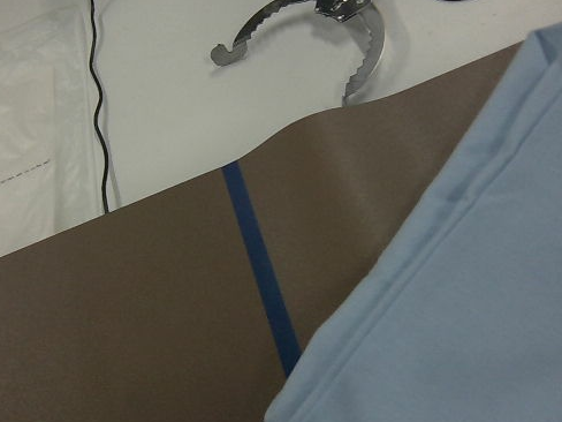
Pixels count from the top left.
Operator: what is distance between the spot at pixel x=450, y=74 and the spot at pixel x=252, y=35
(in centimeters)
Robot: ~25.4 cm
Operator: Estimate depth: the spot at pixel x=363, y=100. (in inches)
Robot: The camera is 17.1 in from the spot at pixel x=363, y=100.
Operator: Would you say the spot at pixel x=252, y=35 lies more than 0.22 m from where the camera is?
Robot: yes
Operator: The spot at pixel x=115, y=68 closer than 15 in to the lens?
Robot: no
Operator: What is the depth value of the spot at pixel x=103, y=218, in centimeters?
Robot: Looks like 30.6 cm.
